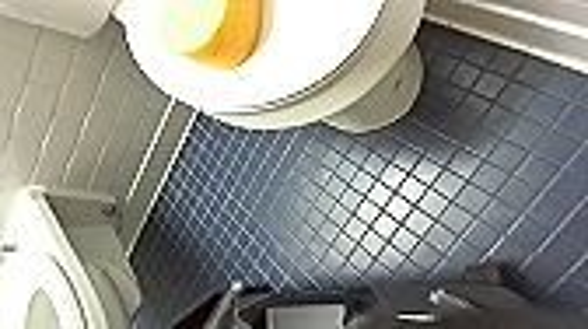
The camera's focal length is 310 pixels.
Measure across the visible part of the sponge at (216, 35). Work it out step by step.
Physical span ≈ 11.4 cm
Edges: (162, 35), (257, 35)
Span in the image = 257 − 162 = 95 px
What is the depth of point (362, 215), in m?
0.760
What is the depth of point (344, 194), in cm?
78.9
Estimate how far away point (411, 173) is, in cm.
69.5
